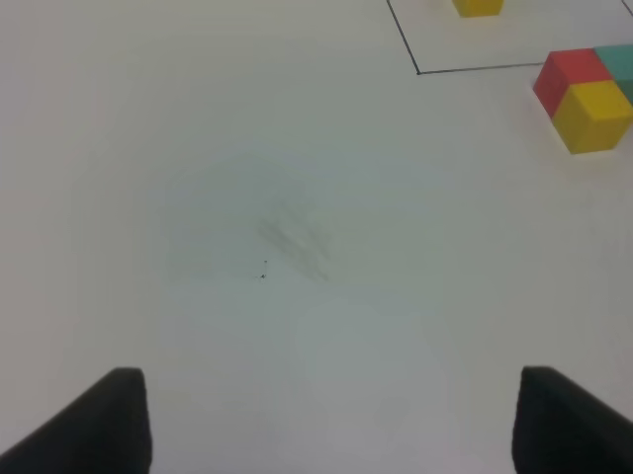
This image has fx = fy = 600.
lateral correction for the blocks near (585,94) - Right by 20.1cm.
